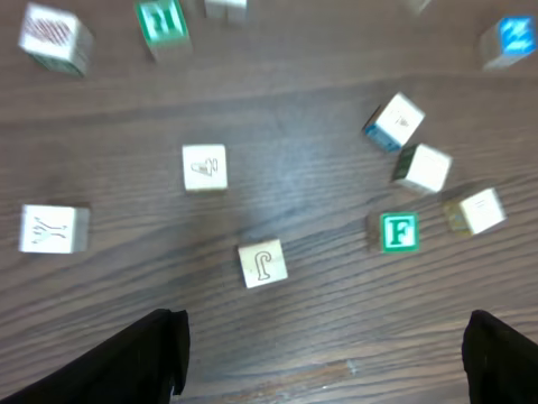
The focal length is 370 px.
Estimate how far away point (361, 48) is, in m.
0.313
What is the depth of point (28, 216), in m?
0.234
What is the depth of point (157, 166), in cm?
27.9
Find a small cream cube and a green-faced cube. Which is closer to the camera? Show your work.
Small cream cube: at (425, 163), depth: about 28.6 cm
Green-faced cube: at (160, 16), depth: about 25.3 cm
Compare the depths: 25.3 < 28.6
Closer to the camera: green-faced cube
